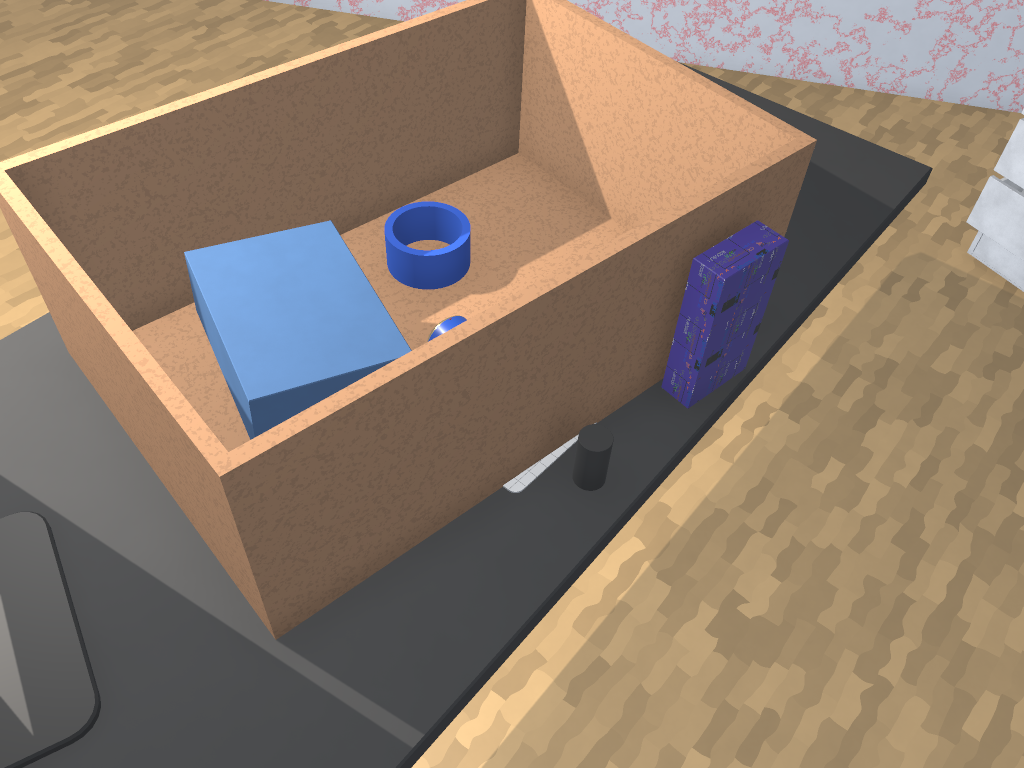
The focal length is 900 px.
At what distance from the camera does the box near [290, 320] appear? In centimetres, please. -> approximately 76.9 cm
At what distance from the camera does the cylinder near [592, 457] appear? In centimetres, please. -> approximately 78.4 cm
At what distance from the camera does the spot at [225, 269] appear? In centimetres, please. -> approximately 80.7 cm
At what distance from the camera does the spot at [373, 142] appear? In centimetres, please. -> approximately 99.2 cm
